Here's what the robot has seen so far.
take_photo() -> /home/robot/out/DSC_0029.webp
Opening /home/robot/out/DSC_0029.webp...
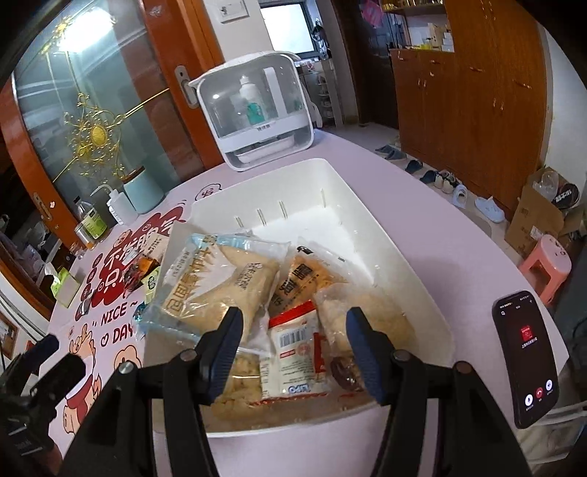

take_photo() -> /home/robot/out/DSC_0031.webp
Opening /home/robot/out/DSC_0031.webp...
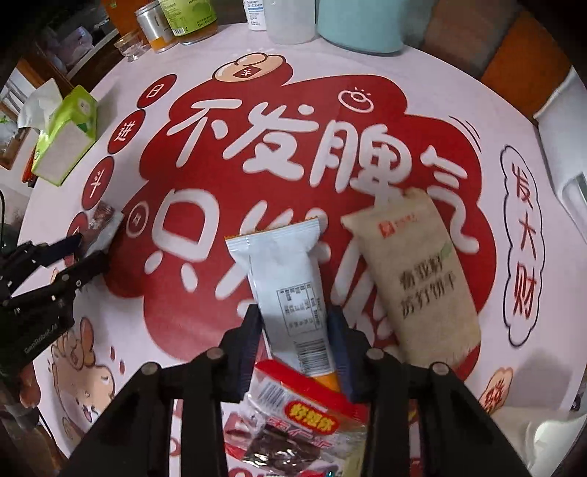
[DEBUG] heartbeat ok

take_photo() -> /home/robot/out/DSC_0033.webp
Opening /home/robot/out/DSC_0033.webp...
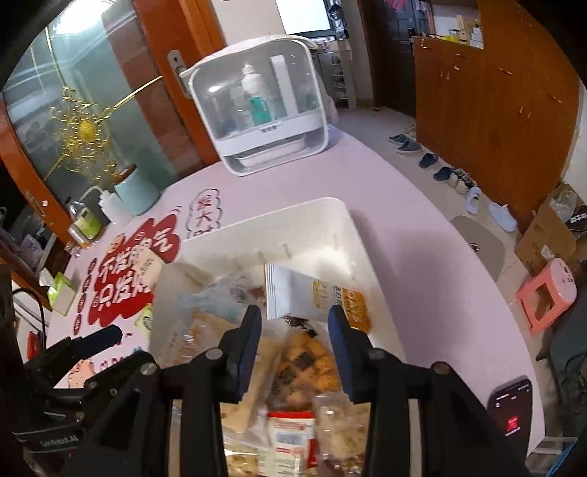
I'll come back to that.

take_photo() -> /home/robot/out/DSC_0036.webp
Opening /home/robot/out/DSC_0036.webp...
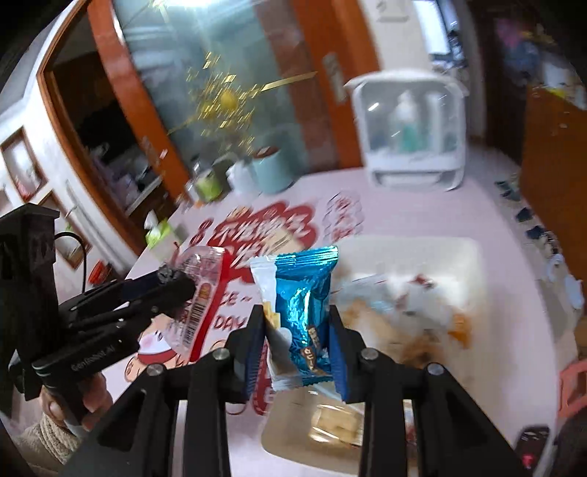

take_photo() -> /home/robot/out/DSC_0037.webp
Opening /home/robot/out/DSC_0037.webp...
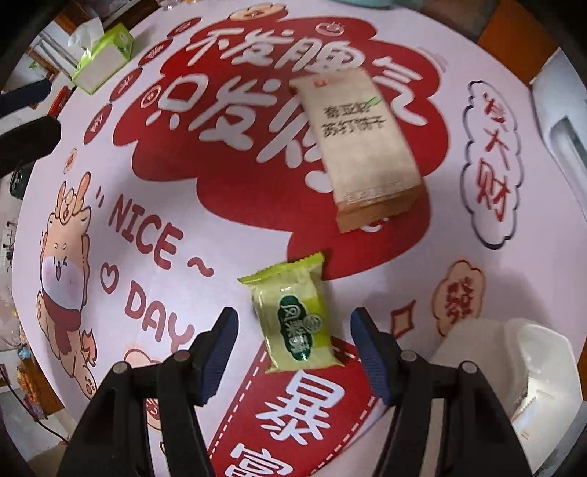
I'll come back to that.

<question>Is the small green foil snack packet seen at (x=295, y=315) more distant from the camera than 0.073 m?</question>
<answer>Yes</answer>
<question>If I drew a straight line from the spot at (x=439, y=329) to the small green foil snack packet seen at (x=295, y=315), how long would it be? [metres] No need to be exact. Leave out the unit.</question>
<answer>0.10</answer>
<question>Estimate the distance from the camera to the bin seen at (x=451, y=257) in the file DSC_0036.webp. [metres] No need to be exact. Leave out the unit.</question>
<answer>0.29</answer>
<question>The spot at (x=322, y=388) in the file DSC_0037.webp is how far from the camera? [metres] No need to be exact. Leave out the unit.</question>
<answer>0.13</answer>
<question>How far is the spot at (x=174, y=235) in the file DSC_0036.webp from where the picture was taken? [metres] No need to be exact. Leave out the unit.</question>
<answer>0.64</answer>
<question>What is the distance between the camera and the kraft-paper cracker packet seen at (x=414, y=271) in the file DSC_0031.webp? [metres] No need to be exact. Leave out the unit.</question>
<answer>0.12</answer>
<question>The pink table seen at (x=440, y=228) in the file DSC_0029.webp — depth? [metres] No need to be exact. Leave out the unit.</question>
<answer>0.28</answer>
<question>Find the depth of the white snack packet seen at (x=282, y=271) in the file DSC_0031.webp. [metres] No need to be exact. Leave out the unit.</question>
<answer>0.11</answer>
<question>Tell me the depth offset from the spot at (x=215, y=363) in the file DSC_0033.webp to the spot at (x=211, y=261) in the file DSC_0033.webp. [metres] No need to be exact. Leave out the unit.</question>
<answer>0.24</answer>
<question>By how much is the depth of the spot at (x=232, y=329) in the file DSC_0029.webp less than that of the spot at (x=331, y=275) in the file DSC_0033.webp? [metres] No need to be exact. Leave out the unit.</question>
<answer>0.20</answer>
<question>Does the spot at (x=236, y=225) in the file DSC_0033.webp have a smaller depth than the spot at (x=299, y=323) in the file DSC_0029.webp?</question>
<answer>No</answer>
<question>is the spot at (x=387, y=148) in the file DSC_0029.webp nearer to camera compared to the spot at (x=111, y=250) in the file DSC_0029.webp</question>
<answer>No</answer>
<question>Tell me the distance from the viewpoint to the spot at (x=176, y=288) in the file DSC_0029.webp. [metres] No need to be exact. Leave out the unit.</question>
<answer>0.20</answer>
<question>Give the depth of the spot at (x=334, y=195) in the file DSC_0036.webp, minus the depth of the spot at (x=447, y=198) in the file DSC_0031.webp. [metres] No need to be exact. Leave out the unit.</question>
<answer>0.46</answer>
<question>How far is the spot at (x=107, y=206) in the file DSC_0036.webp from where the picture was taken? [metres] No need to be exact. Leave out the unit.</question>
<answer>1.05</answer>
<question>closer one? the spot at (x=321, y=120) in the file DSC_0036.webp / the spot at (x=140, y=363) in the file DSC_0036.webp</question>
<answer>spot at (x=140, y=363) in the file DSC_0036.webp</answer>
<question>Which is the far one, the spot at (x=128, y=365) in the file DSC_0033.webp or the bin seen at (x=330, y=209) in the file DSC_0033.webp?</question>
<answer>bin seen at (x=330, y=209) in the file DSC_0033.webp</answer>
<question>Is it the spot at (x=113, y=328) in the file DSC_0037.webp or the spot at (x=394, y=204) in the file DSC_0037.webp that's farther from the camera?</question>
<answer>spot at (x=113, y=328) in the file DSC_0037.webp</answer>
